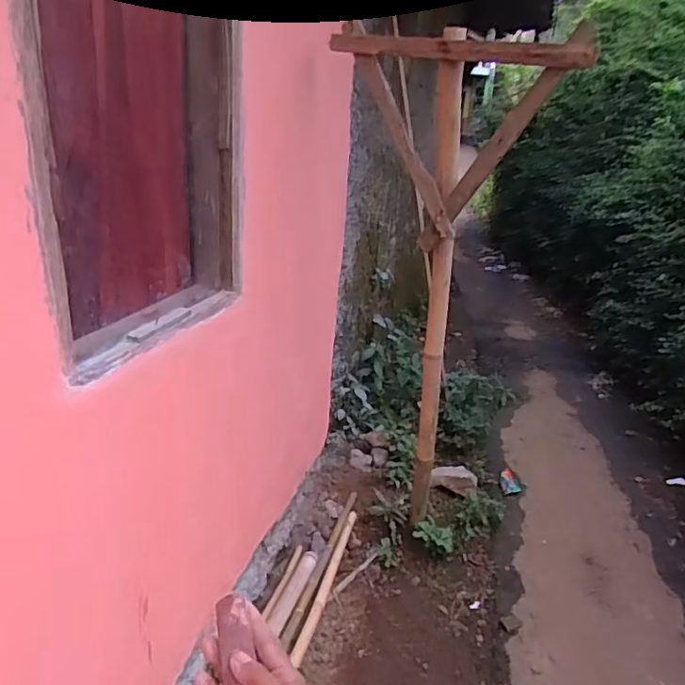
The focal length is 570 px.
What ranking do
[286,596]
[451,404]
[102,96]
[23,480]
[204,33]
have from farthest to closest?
[451,404], [286,596], [204,33], [102,96], [23,480]

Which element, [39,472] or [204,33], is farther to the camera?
[204,33]

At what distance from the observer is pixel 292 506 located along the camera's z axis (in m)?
2.072

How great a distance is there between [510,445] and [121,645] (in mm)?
1920

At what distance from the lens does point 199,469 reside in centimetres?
143.2

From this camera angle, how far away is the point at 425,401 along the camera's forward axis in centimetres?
187.3

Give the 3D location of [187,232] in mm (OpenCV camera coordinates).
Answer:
(-340, -241, 1263)

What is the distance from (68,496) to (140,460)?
0.208 meters

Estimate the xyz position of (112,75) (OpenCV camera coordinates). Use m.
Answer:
(-0.411, -0.476, 1.026)

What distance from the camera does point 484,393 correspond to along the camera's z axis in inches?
100.93

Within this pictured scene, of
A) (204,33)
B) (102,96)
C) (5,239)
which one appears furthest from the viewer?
(204,33)

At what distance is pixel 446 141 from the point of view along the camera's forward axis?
1574mm

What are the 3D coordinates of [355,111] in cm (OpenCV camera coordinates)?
(4.6, -84.2, 209.4)

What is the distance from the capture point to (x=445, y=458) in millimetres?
2546

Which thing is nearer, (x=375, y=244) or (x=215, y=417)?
(x=215, y=417)

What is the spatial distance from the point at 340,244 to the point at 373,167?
465mm

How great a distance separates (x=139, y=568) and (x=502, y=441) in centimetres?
192.7

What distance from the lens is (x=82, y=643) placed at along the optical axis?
3.488ft

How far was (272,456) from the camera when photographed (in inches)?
71.65

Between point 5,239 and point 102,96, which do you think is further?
point 102,96

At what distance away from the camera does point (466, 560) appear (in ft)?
6.424

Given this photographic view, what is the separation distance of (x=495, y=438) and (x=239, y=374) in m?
1.615

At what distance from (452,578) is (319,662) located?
0.550 metres
